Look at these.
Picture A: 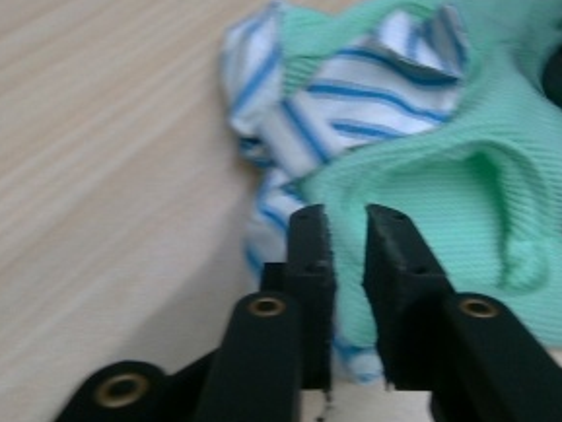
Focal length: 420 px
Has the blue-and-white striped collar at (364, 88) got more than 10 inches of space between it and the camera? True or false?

False.

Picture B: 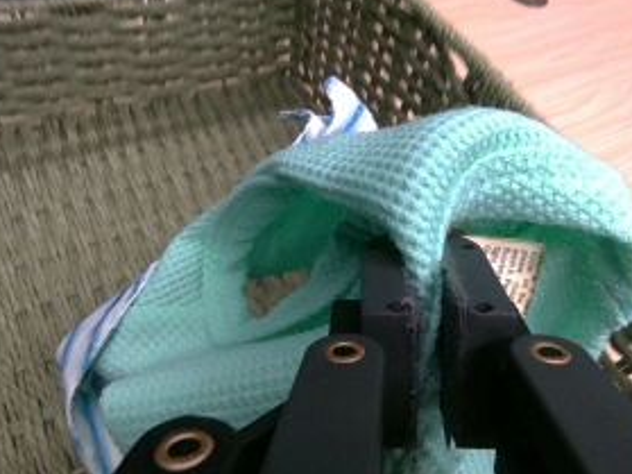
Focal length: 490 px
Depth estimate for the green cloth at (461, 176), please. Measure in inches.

It's roughly 3.8 inches from the lens.

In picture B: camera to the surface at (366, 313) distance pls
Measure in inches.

Roughly 3.1 inches from the viewpoint.

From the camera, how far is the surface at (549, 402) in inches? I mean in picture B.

The depth is 2.3 inches.

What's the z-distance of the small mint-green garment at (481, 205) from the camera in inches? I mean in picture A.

It's 5.8 inches away.

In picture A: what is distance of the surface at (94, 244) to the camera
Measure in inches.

5.6 inches or so.

